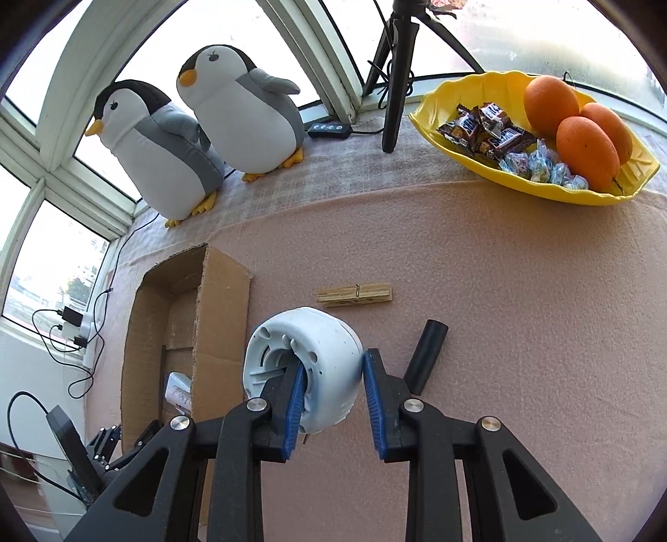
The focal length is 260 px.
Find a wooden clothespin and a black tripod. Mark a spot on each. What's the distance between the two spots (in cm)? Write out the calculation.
Wooden clothespin: at (354, 295), depth ≈ 20.1 cm
Black tripod: at (396, 84), depth ≈ 19.4 cm
Offset in the image plane ≈ 21.8 cm
Depth offset = 20.1 - 19.4 = 0.7 cm
Total distance = √(offset in the image plane² + depth offset²) = √(21.8² + 0.7²) = 21.8 cm
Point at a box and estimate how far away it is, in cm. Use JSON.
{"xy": [225, 317], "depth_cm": 21.5}
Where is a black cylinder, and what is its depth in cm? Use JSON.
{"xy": [425, 359], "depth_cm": 16.0}
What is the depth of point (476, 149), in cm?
19.5
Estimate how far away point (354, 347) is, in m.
0.114
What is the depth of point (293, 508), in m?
0.161
